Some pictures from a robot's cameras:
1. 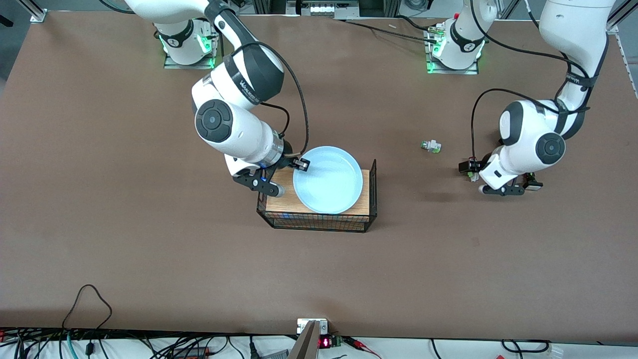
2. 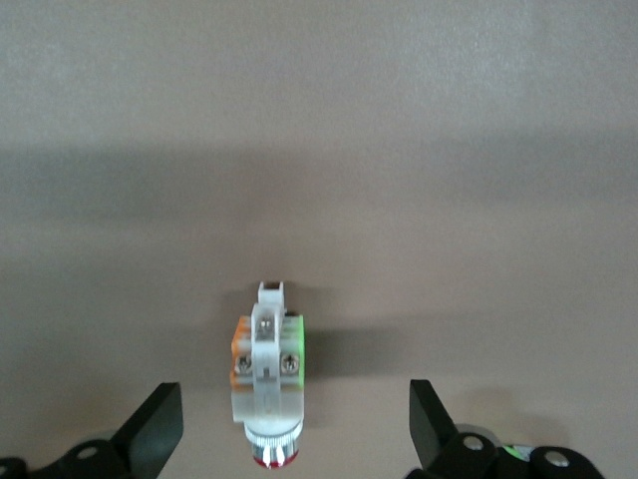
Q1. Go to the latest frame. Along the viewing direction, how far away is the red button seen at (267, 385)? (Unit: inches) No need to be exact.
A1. 6 in

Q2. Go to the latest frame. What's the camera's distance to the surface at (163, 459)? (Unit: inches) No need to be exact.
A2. 5 in

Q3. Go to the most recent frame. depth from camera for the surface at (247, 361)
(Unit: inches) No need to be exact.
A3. 6 in

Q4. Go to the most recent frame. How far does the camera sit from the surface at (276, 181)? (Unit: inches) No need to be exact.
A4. 6 in

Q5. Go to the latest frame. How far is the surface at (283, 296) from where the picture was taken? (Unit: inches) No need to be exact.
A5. 7 in

